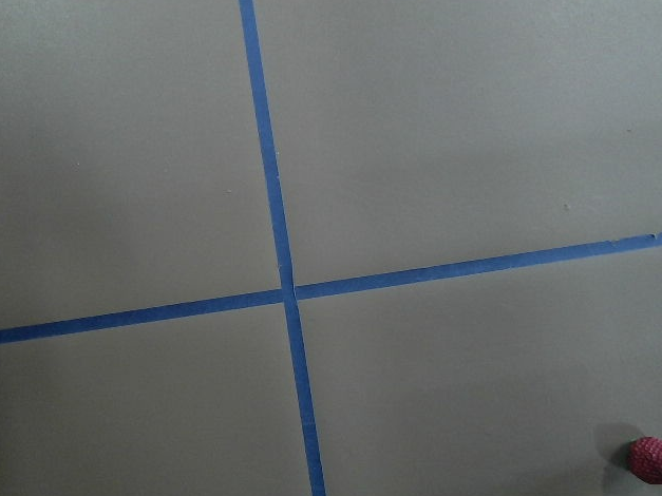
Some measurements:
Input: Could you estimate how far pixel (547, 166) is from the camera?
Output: 13.8 in
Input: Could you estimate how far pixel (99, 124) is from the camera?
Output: 13.8 in
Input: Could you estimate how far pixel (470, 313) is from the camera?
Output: 13.8 in
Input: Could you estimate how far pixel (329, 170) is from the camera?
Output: 13.8 in
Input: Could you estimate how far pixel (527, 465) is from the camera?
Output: 13.8 in
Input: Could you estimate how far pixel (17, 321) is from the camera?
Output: 13.7 in
